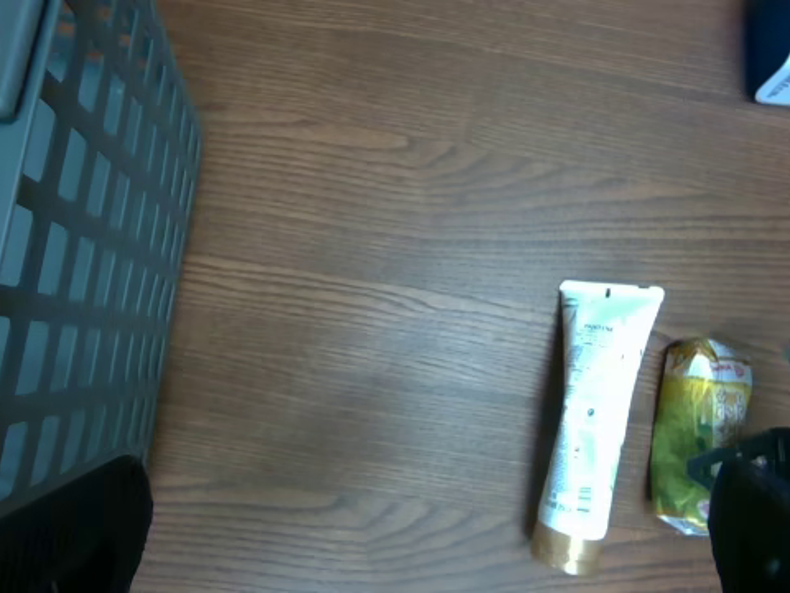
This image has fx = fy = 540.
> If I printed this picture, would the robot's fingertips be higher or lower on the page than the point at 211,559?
In the picture, the robot's fingertips appear higher than the point at 211,559.
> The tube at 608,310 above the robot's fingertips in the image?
Yes.
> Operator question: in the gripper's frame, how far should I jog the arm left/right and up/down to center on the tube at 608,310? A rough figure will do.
Move 14 cm to the right and 11 cm down.
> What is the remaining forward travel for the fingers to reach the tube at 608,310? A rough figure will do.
28 cm along the approach axis.
